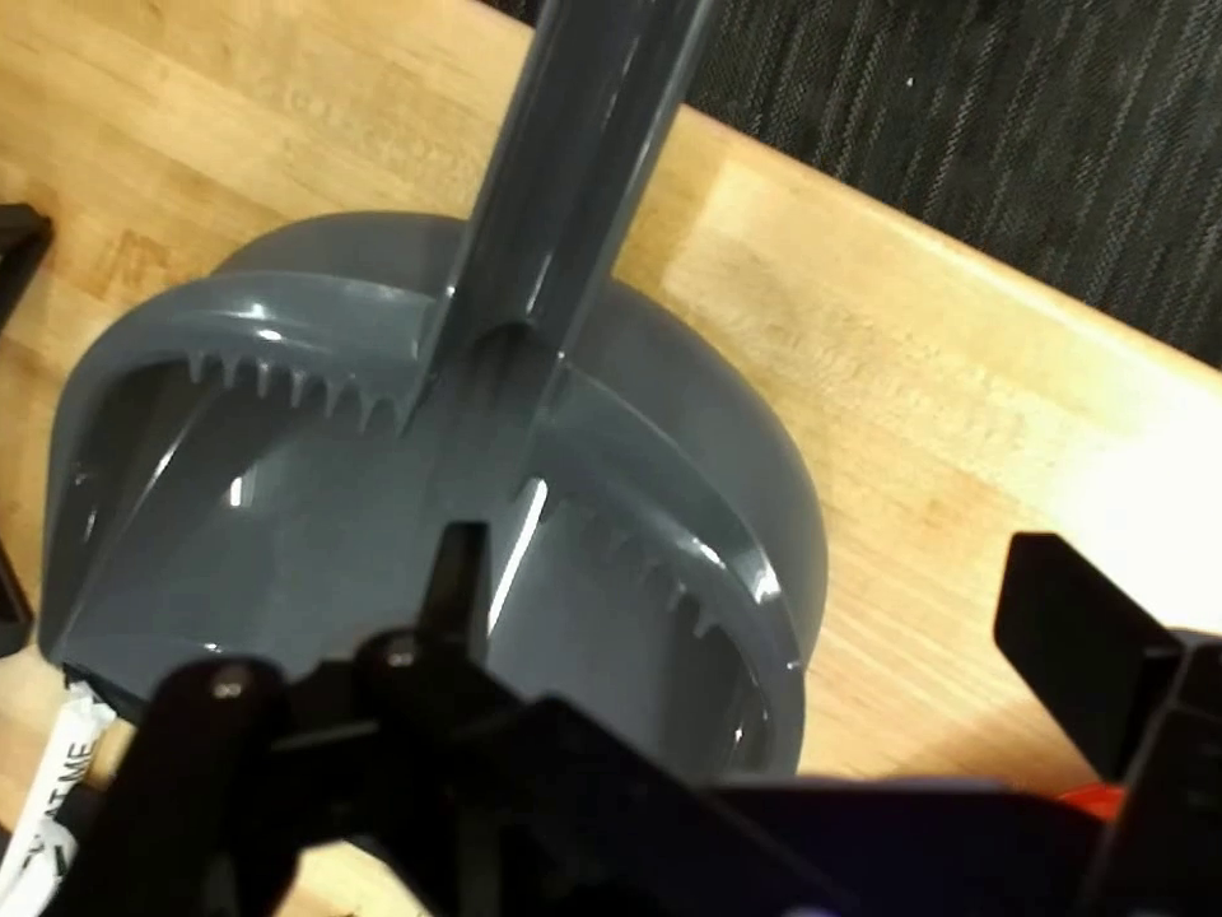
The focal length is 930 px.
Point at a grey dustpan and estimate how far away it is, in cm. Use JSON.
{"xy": [409, 377], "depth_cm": 20.1}
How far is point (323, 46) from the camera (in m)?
0.269
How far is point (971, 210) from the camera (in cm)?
115.3
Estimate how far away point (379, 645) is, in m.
0.113
